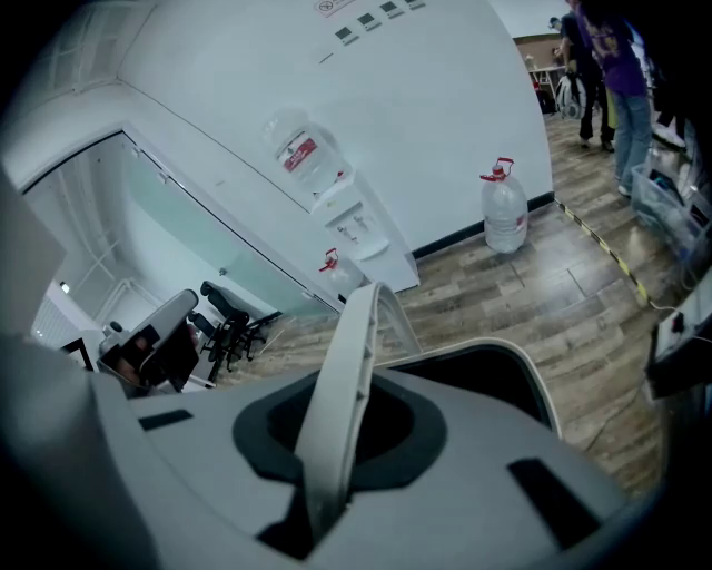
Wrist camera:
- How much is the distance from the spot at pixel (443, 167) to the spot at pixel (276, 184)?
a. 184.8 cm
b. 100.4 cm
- b
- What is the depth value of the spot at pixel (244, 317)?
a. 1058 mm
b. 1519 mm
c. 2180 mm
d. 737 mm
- c
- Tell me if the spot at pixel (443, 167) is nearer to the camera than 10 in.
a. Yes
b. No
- b
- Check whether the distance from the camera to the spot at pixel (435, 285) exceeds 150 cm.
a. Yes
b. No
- b
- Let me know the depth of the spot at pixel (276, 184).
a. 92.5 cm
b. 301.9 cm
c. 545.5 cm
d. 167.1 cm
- a
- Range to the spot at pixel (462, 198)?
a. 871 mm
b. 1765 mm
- a
